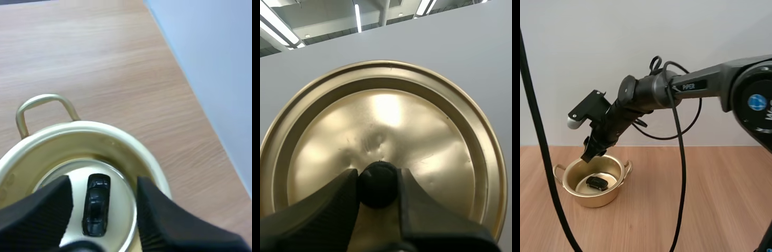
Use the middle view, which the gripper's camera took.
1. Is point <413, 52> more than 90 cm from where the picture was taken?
No
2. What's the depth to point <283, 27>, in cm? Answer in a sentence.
The camera sees point <283, 27> at a depth of 298.8 cm.
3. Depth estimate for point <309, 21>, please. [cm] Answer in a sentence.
The z-distance from the camera to point <309, 21> is 307.6 cm.
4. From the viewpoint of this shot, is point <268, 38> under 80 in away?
No
